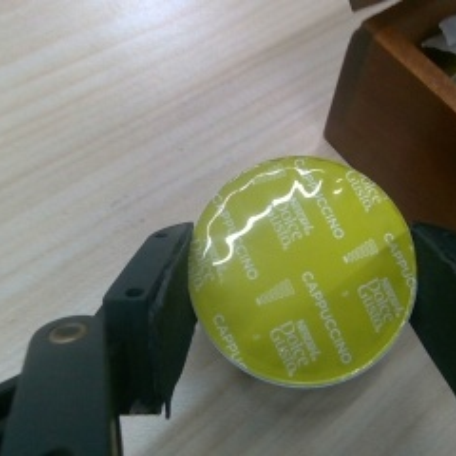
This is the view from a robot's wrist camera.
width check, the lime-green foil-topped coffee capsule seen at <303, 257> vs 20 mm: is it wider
yes
